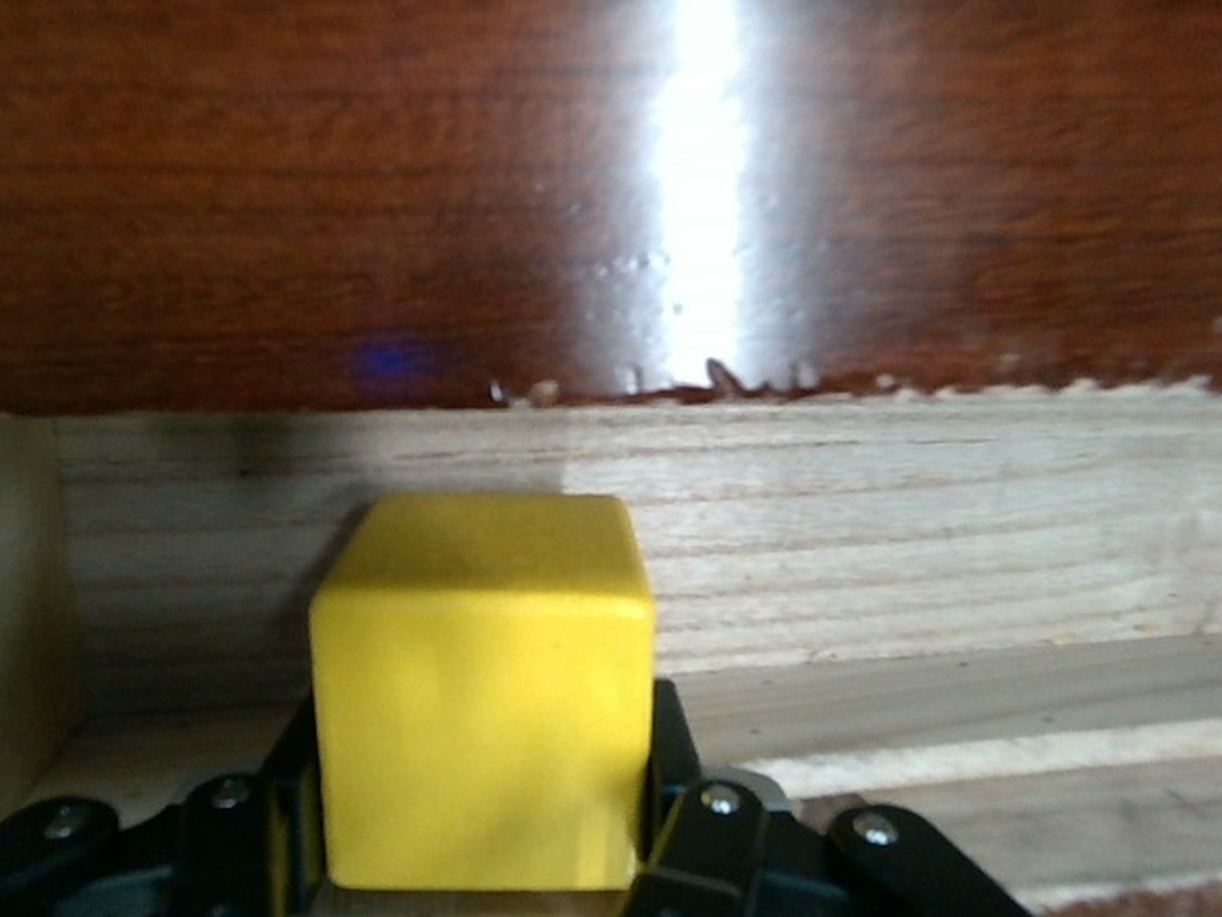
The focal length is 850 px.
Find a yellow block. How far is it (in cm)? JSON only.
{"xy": [481, 623], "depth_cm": 11.9}
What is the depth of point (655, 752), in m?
0.128
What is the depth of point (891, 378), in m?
0.104
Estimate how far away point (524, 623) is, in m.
0.120
